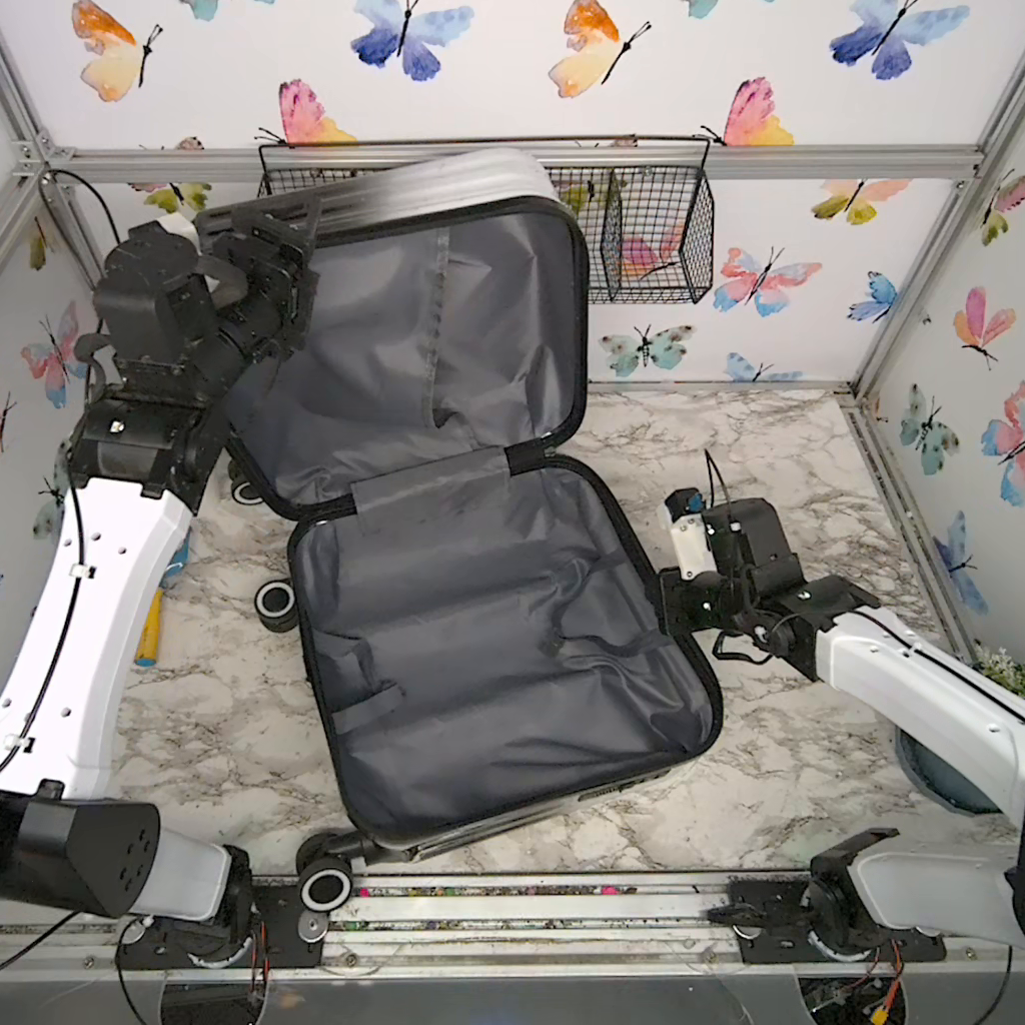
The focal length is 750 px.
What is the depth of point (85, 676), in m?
0.418
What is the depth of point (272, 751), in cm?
86.9
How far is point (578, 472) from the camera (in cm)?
98.6
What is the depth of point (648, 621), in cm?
87.2
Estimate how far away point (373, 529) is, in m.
0.976
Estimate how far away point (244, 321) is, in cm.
55.9
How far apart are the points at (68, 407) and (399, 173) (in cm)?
62.6
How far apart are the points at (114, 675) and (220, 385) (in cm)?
20.7
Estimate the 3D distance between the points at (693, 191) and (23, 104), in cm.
81.7
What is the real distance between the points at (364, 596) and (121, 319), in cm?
58.9
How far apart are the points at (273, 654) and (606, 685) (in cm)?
40.8
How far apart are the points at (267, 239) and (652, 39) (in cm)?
55.8
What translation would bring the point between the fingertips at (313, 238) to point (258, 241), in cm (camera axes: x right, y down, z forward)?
-2.4, 2.7, -8.4
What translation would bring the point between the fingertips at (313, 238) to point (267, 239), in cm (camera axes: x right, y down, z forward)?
-1.6, 2.7, -9.0
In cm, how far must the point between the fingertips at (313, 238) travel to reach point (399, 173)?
12.1
